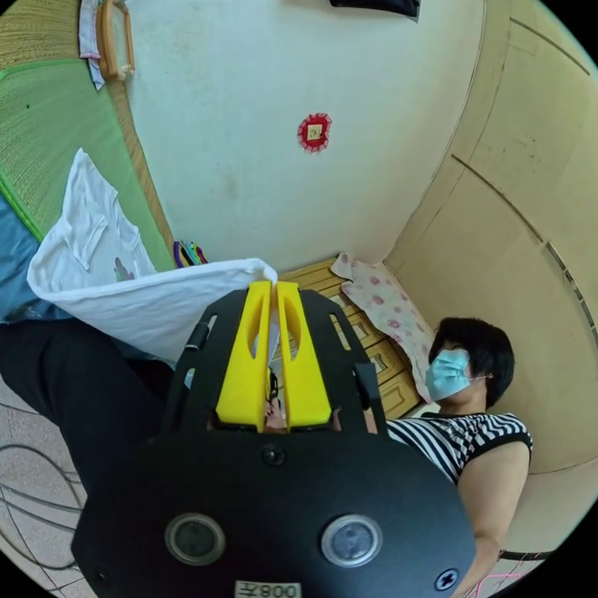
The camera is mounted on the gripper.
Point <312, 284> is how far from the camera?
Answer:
2.177 m
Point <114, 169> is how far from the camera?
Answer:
0.448 m
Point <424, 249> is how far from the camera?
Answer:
2.307 m
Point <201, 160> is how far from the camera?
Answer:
0.983 m
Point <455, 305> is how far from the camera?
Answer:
2.139 m
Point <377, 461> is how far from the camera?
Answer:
0.048 m
